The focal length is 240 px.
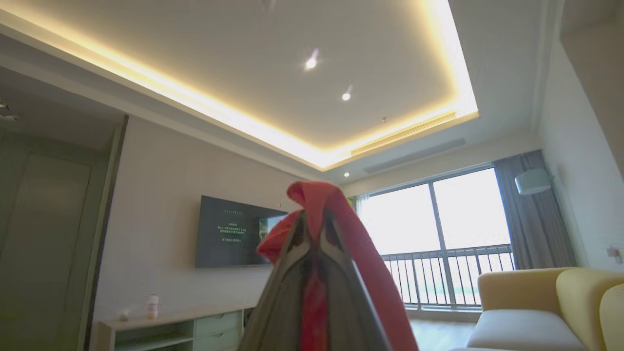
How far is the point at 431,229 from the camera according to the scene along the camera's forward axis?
12.478ft

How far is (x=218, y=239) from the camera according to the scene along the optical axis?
2.551 metres

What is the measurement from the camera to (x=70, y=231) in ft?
7.008

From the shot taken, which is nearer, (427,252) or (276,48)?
(276,48)

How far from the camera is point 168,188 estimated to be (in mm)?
2363

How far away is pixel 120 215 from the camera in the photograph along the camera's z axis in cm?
201.1

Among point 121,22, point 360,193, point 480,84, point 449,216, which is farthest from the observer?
point 360,193

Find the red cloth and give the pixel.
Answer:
(316, 200)

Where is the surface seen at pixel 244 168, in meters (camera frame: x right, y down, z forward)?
(-0.886, -0.345, 3.150)

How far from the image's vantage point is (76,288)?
199.4 centimetres

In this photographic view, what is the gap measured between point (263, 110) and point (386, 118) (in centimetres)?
157.6

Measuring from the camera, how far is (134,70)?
2234 mm

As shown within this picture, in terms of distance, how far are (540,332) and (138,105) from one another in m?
3.679

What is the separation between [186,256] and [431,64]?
3033mm

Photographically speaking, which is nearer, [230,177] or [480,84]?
[480,84]

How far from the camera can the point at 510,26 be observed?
1.670 m

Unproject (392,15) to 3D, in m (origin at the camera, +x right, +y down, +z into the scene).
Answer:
(0.614, -1.389, 1.827)

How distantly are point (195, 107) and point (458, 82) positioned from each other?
2.863m
